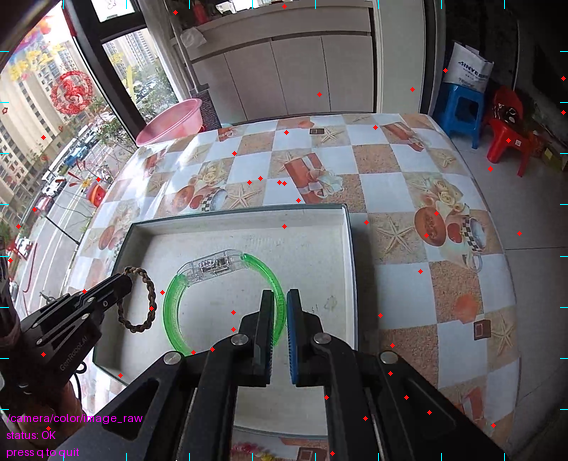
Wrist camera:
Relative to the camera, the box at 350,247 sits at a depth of seven inches.
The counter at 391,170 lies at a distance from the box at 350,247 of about six inches.
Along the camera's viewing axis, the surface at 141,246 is eleven inches out.
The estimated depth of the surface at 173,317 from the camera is five inches.
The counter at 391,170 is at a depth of ten inches.
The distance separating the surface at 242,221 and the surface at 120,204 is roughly twelve inches.
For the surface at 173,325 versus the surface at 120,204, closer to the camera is the surface at 173,325.
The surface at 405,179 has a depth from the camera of ten inches.
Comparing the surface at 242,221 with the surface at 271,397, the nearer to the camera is the surface at 271,397.
